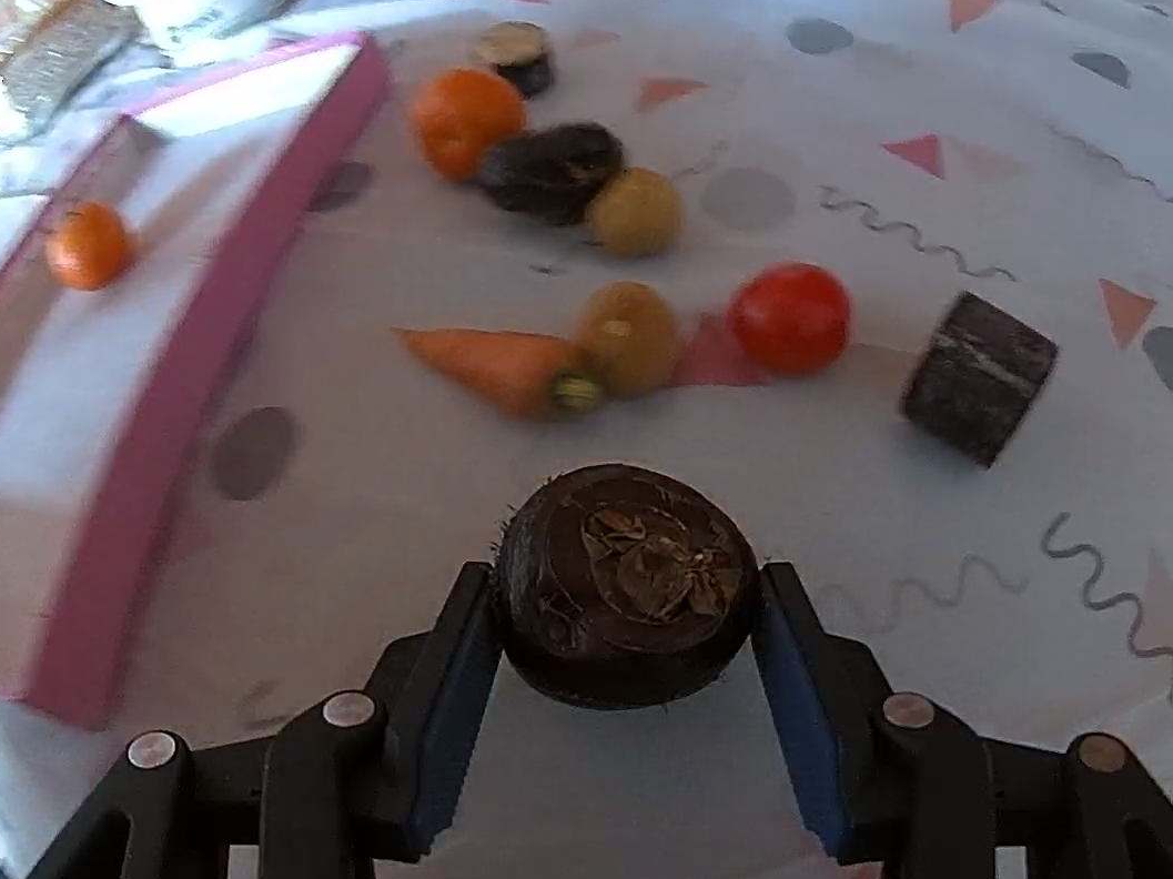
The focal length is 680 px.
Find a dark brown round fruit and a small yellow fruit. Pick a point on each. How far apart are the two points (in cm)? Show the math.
Dark brown round fruit: at (625, 586), depth ≈ 10.4 cm
Small yellow fruit: at (637, 215), depth ≈ 19.1 cm
Difference in the image plane ≈ 8.2 cm
Depth difference = 19.1 − 10.4 = 8.7 cm
Total distance = √(difference in the image plane² + depth difference²) = √(8.2² + 8.7²) = 12.0 cm
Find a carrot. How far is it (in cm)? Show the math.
Position in the image: (532, 376)
Opposite edges: (496, 406), (500, 331)
Size in the image = √((500 − 496)² + (406 − 331)²) = 75 px
Real size ≈ 1.8 cm
Distance from the camera = focal length × real size ÷ size in the image = 680 × 1.8 ÷ 75 = 16.3 cm
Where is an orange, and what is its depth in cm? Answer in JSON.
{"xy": [464, 111], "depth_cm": 21.2}
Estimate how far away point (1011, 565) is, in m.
0.136
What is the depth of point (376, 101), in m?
0.280
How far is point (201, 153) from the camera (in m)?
0.288
